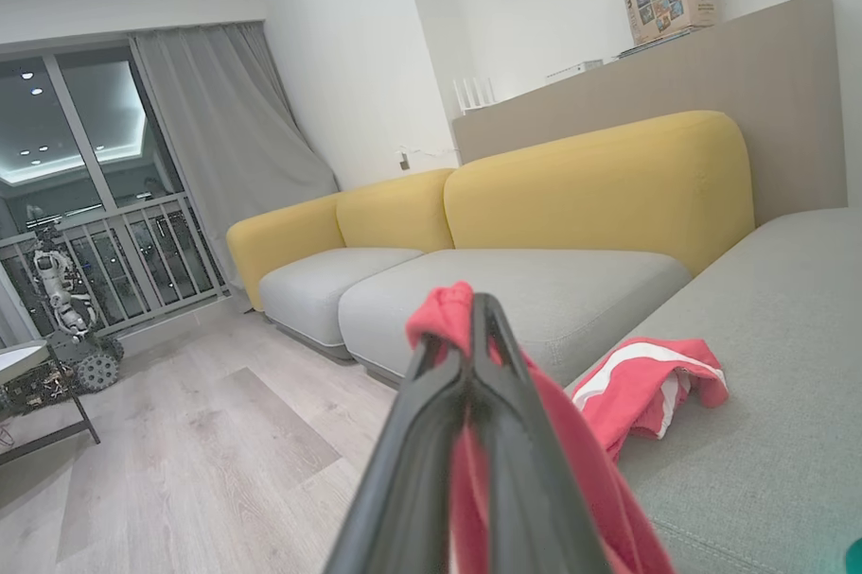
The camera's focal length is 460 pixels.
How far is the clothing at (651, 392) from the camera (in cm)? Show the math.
Real span ≈ 10.2 cm
Endpoints: (623, 343), (669, 422)
Span in pixels = √((669 − 623)² + (422 − 343)²) = 91 px
Distance from the camera = focal length × real span ÷ span in pixels = 460 × 10.2 ÷ 91 = 51.6 cm
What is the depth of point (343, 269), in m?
2.056
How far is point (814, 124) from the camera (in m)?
1.173
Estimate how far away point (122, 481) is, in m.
1.493
